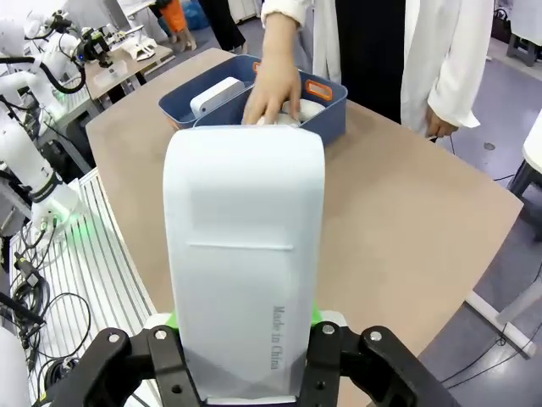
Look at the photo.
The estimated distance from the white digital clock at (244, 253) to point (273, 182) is 2.2 centimetres.
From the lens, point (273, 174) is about 8.1 centimetres away.
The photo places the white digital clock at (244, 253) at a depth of 8.8 centimetres.
